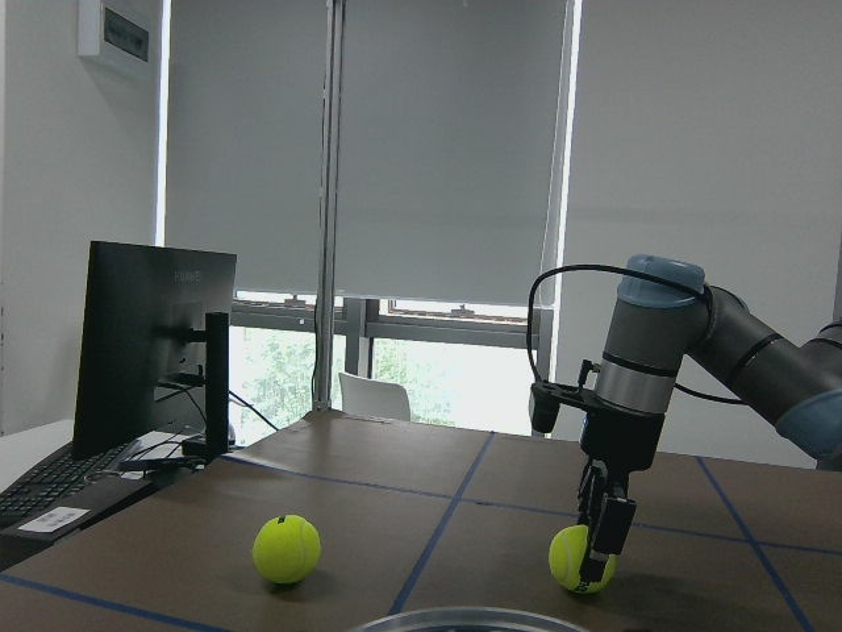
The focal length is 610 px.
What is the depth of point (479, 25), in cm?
233.0
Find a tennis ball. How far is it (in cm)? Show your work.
Position in the image: (287, 547)
Opposite edges: (253, 549), (320, 549)
Size in pixels = 320 - 253 = 67 px
True size ~ 6.8 cm
Depth = focal length * true size / size in pixels = 610 * 6.8 / 67 = 61.9 cm
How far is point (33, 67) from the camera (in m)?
1.97
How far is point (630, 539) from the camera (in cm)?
79.2
